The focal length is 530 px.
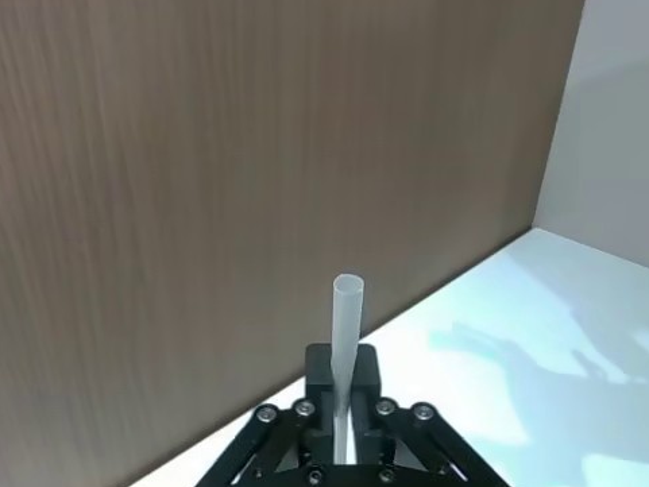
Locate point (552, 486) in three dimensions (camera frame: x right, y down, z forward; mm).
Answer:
(163, 174, 376)

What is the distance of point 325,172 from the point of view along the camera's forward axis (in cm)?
38.7

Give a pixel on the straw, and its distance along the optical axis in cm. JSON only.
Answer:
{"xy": [347, 340], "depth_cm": 15.5}

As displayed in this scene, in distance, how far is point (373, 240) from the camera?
469 mm

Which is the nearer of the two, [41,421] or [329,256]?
[41,421]

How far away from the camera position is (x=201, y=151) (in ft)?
0.995

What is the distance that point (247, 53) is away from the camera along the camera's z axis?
301mm

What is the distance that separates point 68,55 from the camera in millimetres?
233

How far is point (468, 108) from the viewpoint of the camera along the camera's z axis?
0.495 metres

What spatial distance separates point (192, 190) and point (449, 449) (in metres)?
0.222

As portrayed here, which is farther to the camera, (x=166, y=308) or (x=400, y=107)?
(x=400, y=107)

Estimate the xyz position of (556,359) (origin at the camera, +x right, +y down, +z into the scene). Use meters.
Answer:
(0.218, 0.109, 0.497)

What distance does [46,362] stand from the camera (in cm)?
28.2

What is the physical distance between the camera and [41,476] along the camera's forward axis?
1.014ft

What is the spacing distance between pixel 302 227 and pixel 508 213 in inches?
14.28

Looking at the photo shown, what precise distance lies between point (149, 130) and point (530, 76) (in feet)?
1.429

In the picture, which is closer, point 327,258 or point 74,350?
point 74,350
